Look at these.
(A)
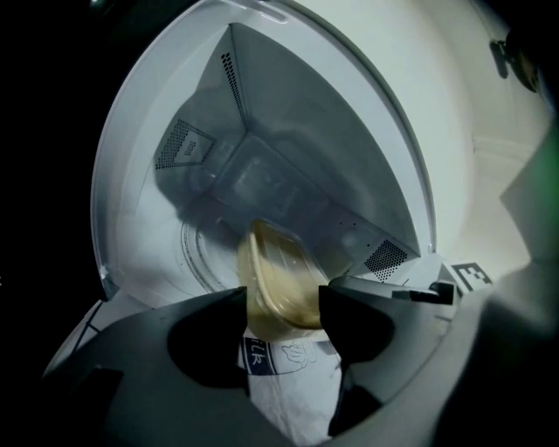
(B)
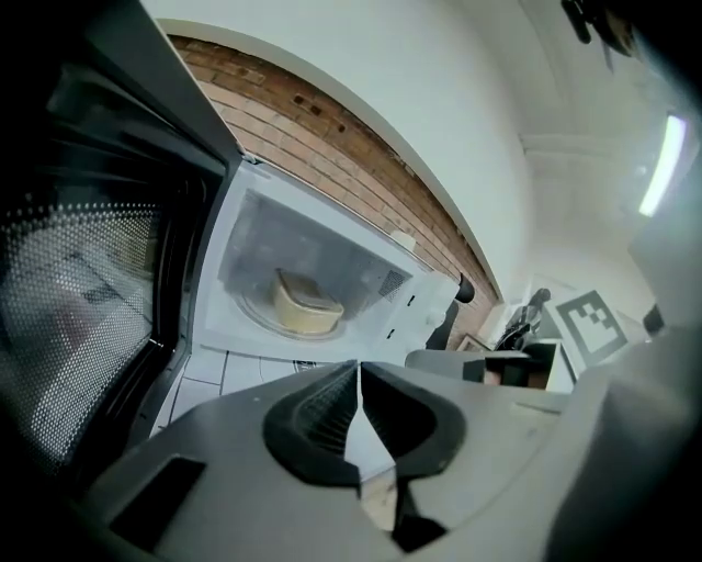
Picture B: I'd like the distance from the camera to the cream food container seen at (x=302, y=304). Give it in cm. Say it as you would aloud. twenty-five centimetres
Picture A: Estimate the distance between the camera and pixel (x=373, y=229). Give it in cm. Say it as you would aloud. twenty-one centimetres
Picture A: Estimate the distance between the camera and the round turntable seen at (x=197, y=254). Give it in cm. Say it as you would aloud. thirteen centimetres
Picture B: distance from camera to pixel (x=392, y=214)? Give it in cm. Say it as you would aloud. seventy-five centimetres
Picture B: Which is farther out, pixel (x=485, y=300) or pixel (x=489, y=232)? pixel (x=485, y=300)
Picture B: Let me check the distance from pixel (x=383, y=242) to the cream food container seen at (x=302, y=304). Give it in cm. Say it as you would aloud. sixteen centimetres
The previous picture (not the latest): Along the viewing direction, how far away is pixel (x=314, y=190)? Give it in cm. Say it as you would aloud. thirty-four centimetres
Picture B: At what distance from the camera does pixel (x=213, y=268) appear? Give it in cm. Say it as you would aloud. fifteen centimetres
